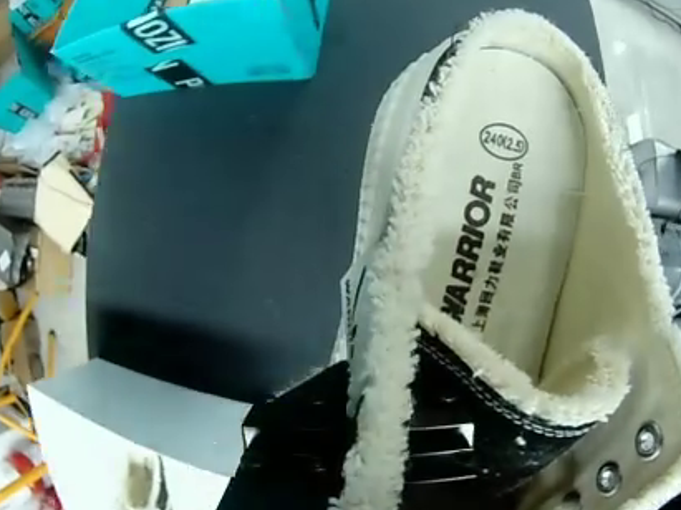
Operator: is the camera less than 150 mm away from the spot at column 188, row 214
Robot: no
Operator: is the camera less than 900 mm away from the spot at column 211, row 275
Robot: yes
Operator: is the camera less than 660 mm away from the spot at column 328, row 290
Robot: yes
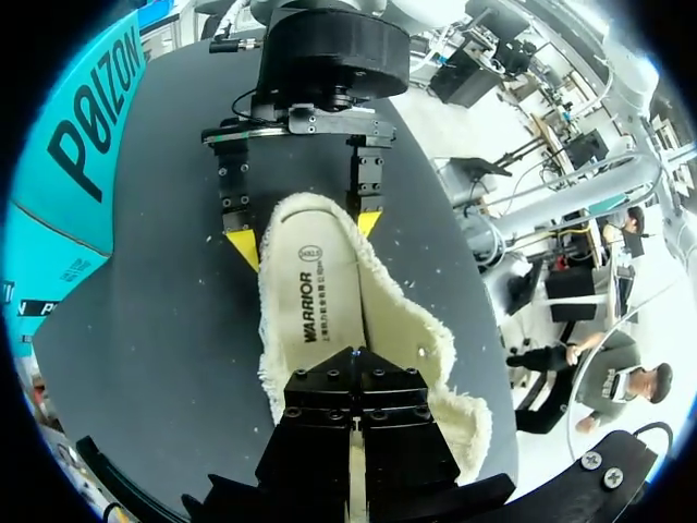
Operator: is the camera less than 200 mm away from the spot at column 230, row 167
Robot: yes
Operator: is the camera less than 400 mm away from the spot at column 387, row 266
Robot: yes
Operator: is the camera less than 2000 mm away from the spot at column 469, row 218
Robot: yes
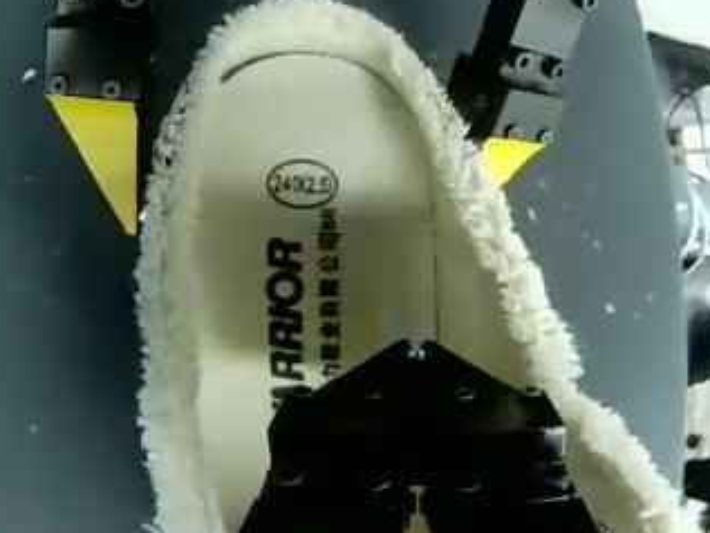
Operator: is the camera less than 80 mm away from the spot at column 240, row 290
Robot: no
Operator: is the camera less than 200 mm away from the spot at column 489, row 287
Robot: yes
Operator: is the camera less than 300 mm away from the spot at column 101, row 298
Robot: yes
